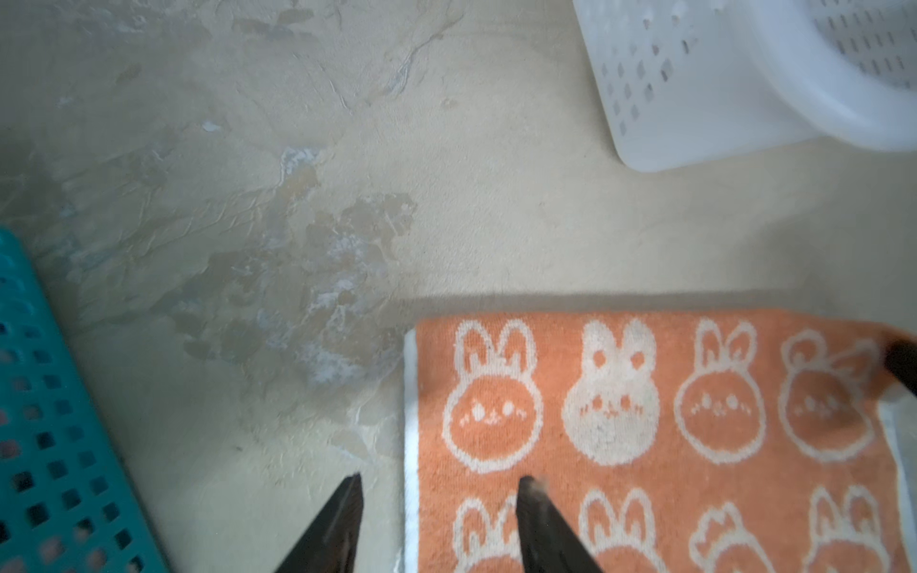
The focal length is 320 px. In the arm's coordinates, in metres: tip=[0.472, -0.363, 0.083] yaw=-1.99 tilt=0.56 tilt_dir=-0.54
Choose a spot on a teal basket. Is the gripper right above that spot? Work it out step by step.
Teal basket: pixel (71, 518)
Going straight down, the gripper lands at: (427, 401)
Gap right in the picture ~ -0.121 m
Gap up in the picture ~ -0.023 m
Picture right, in the arm's axes = (cos(yaw), sin(yaw)) = (cos(-1.99), sin(-1.99)) = (-0.407, -0.913)
Picture up, in the arm's axes = (-sin(yaw), cos(yaw)) = (0.913, -0.407)
Move = gap right * picture right + gap up * picture up = -0.121 * (-0.407, -0.913) + (-0.023) * (0.913, -0.407) = (0.028, 0.120) m
Goal = tip + move = (0.472, -0.363) + (0.028, 0.120) = (0.500, -0.243) m
Length of the move = sqrt(0.028**2 + 0.120**2) = 0.123 m
Lined up (within 0.02 m)? 0.123 >= 0.02, so no
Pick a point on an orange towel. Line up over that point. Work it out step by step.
Orange towel: pixel (705, 434)
Going straight down, the gripper lands at: (427, 401)
Gap right in the picture ~ 0.144 m
Gap up in the picture ~ -0.019 m
Picture right, in the arm's axes = (cos(yaw), sin(yaw)) = (cos(-1.99), sin(-1.99)) = (-0.407, -0.913)
Picture up, in the arm's axes = (-sin(yaw), cos(yaw)) = (0.913, -0.407)
Move = gap right * picture right + gap up * picture up = 0.144 * (-0.407, -0.913) + (-0.019) * (0.913, -0.407) = (-0.076, -0.124) m
Goal = tip + move = (0.472, -0.363) + (-0.076, -0.124) = (0.396, -0.487) m
Length of the move = sqrt((-0.076)**2 + (-0.124)**2) = 0.145 m
Lined up before the move (within 0.02 m)? 0.145 >= 0.02, so no
